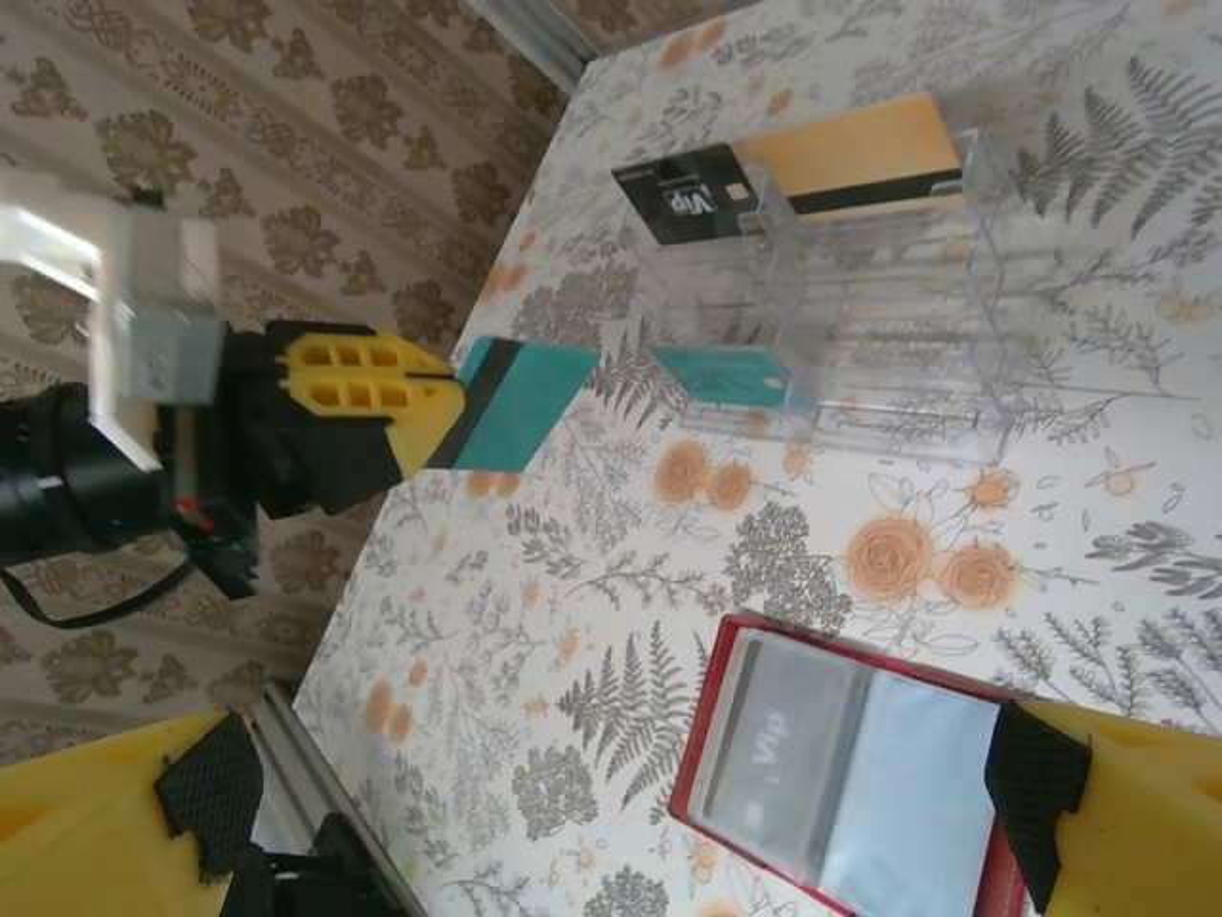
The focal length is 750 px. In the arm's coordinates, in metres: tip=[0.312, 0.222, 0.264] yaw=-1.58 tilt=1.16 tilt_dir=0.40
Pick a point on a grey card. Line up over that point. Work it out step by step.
Grey card: at (768, 755)
Going straight down, the gripper lands at: (1125, 849)
Offset right in the picture ≈ -0.127 m
Offset up in the picture ≈ 0.047 m
Picture right, in the arm's axes = (cos(yaw), sin(yaw)) = (cos(-1.58), sin(-1.58)) = (-0.009, -1.000)
Picture up, in the arm's axes = (-sin(yaw), cos(yaw)) = (1.000, -0.009)
Move = offset right × picture right + offset up × picture up = -0.127 × (-0.009, -1.000) + 0.047 × (1.000, -0.009) = (0.048, 0.127) m
Target = tip + move = (0.312, 0.222) + (0.048, 0.127) = (0.360, 0.349) m
Distance to move = √(0.048² + 0.127²) = 0.136 m
Lined up to begin with (within 0.02 m)? 0.136 ≥ 0.02, so no
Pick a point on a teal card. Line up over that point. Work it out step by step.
Teal card: at (526, 402)
Going straight down, the gripper lands at: (1125, 849)
Offset right in the picture ≈ -0.123 m
Offset up in the picture ≈ 0.162 m
Picture right, in the arm's axes = (cos(yaw), sin(yaw)) = (cos(-1.58), sin(-1.58)) = (-0.009, -1.000)
Picture up, in the arm's axes = (-sin(yaw), cos(yaw)) = (1.000, -0.009)
Move = offset right × picture right + offset up × picture up = -0.123 × (-0.009, -1.000) + 0.162 × (1.000, -0.009) = (0.163, 0.122) m
Target = tip + move = (0.312, 0.222) + (0.163, 0.122) = (0.475, 0.344) m
Distance to move = √(0.163² + 0.122²) = 0.204 m
Lined up to begin with (within 0.02 m)? 0.204 ≥ 0.02, so no
